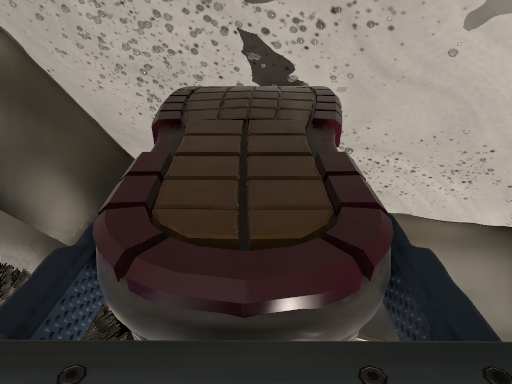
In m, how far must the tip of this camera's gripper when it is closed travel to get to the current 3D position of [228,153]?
0.036

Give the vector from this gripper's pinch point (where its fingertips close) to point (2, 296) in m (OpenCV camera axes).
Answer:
(-0.147, 0.046, 0.075)

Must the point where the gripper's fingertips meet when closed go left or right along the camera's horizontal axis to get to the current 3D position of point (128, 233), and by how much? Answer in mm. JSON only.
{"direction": "left", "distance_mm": 32}

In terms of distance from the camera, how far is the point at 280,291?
0.313 ft

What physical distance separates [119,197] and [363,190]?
0.275ft

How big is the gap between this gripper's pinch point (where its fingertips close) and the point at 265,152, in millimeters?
36

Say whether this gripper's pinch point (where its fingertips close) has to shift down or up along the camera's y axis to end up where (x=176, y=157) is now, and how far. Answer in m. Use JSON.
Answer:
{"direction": "up", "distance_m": 0.031}

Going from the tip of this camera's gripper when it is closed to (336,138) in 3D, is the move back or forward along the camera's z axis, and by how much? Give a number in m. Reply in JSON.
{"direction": "forward", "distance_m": 0.062}

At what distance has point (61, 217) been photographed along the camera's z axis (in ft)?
1.658

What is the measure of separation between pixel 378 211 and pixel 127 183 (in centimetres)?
8.8

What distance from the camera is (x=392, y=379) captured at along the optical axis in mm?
66

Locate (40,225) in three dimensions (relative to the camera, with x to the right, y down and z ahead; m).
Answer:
(-0.259, 0.040, 0.480)

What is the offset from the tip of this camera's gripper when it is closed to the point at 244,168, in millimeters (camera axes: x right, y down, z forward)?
(0, -27, 5)

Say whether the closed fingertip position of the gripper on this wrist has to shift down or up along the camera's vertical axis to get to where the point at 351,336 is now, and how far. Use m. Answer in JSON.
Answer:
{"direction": "down", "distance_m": 0.026}

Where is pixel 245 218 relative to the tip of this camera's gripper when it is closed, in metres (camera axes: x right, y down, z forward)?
(0.001, -0.008, -0.033)

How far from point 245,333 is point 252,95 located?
0.707 feet

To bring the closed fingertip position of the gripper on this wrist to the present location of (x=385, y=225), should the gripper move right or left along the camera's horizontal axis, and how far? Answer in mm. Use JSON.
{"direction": "right", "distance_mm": 43}

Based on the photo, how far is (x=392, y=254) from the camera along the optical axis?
5.02 inches

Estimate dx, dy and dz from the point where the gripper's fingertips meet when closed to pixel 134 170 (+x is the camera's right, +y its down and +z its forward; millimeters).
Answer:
(-43, -25, -7)

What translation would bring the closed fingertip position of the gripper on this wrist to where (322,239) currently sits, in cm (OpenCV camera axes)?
(2.4, -0.2, -4.4)
